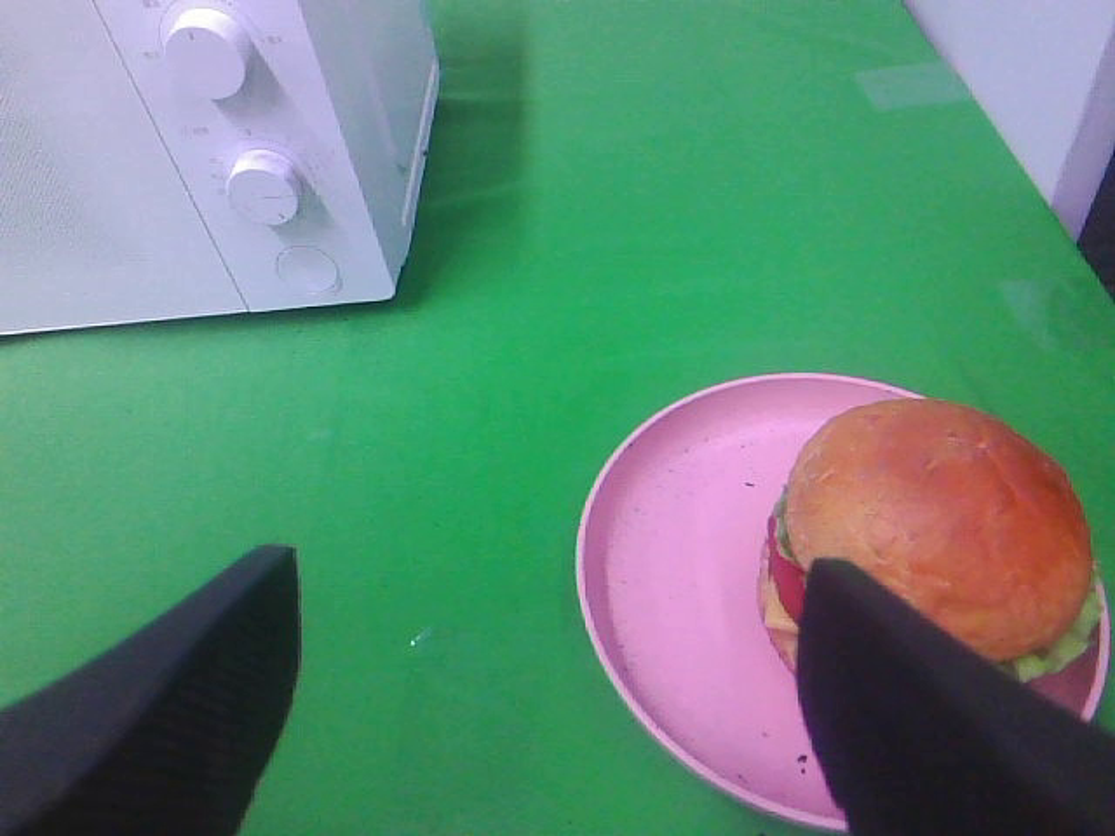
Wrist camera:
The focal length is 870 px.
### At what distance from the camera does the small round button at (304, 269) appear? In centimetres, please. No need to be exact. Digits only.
51

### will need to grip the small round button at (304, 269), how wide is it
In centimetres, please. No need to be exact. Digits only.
4

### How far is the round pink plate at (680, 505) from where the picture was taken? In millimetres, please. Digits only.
413

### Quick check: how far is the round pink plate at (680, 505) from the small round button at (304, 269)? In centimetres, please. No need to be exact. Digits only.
26

